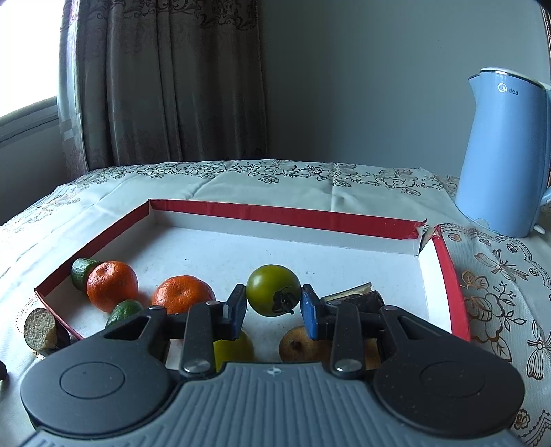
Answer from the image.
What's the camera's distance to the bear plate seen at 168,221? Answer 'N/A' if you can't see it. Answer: N/A
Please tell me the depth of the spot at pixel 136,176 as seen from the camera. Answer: 19.4 inches
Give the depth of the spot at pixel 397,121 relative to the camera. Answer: 33.6 inches
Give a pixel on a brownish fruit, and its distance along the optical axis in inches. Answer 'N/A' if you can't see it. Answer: 297,346, 5.0 inches
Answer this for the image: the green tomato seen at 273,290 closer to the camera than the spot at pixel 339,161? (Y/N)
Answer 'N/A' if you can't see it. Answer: Y
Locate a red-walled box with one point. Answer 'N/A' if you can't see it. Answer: 285,217
